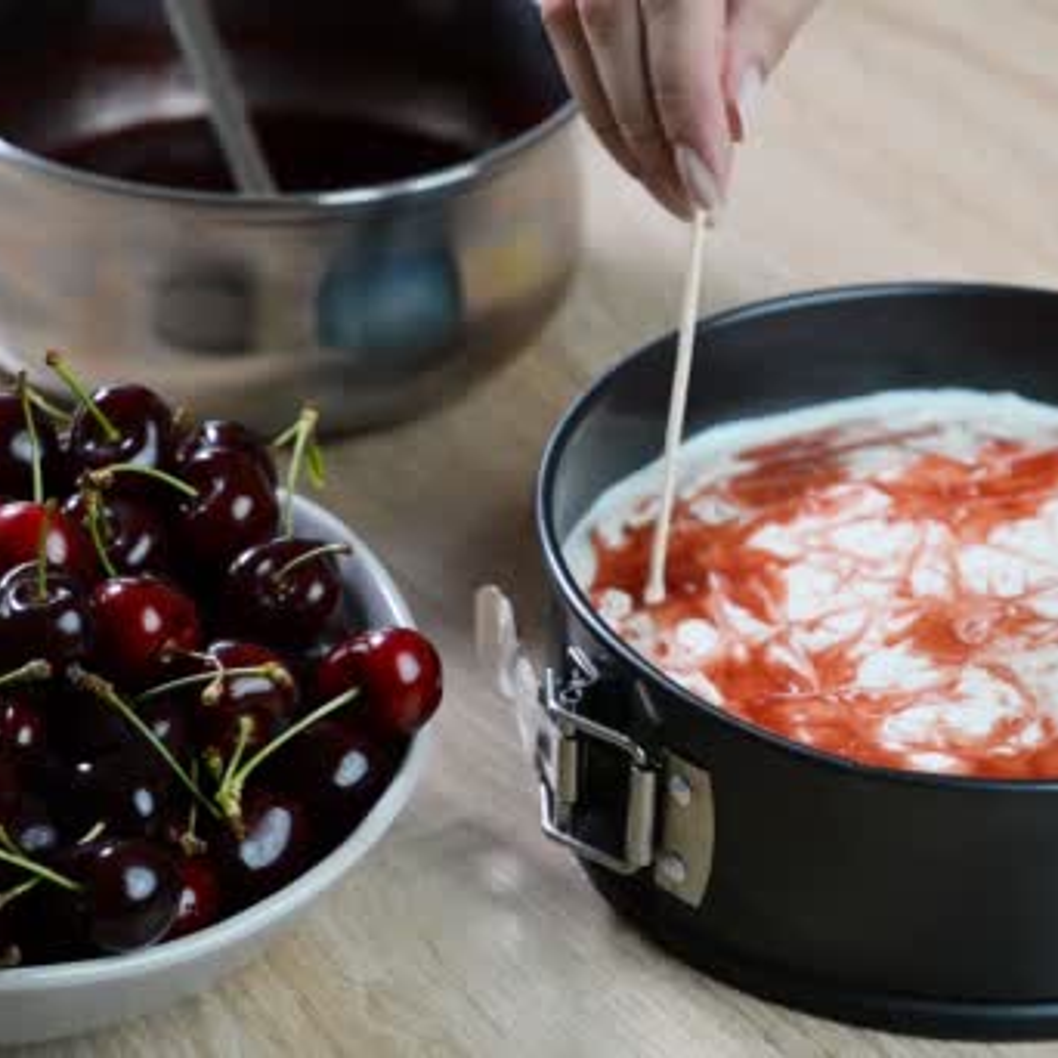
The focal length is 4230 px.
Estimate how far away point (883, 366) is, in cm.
102.8
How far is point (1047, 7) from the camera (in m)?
1.260
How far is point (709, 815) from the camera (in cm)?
87.5
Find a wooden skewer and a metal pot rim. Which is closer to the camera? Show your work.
Wooden skewer: pixel (679, 403), depth ≈ 95.6 cm
Metal pot rim: pixel (988, 784), depth ≈ 83.8 cm
Compare the depths: 83.8 < 95.6
Answer: metal pot rim
